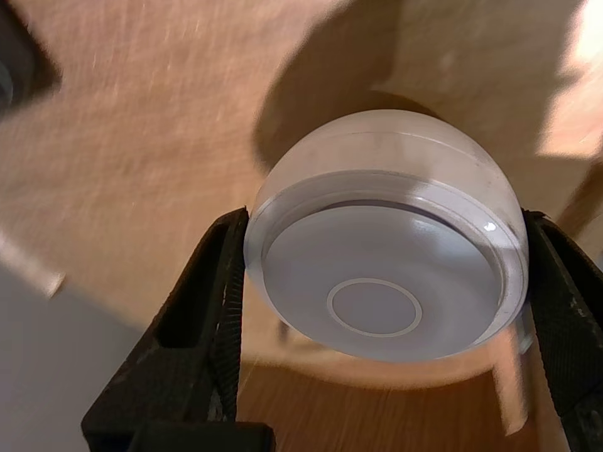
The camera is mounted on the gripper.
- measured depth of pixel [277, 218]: 0.10 m
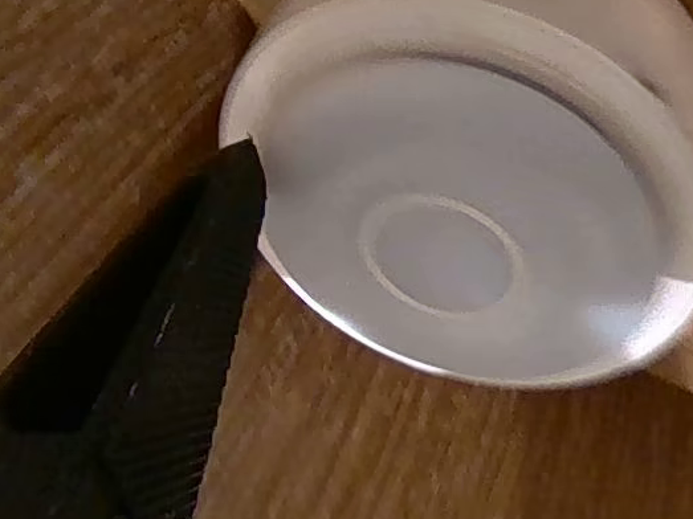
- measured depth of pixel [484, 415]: 0.20 m
